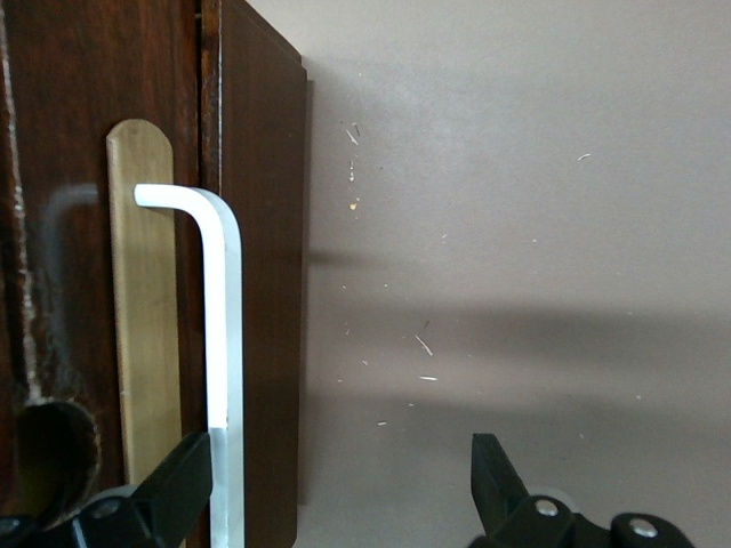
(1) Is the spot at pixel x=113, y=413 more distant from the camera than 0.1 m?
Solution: Yes.
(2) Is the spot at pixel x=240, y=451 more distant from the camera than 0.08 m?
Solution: Yes.
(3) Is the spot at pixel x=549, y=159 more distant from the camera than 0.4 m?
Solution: No.
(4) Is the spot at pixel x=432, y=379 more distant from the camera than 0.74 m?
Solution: No.
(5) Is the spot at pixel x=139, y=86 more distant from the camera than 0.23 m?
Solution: No.
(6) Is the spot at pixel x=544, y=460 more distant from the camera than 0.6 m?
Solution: No.
